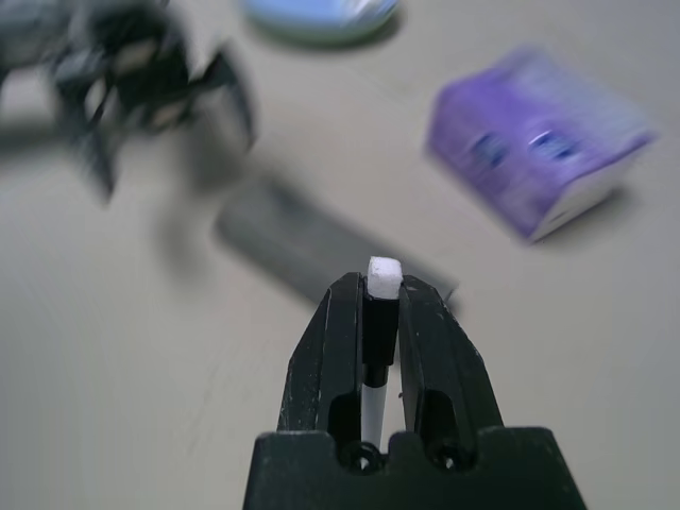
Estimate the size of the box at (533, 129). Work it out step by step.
Real size ≈ 13.1 cm
Edge pixels: (475, 75), (606, 196)
Size in pixels = √((606 − 475)² + (196 − 75)²) = 178 px
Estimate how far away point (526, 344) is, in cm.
25.5
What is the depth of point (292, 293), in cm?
27.6
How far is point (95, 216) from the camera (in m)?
0.315
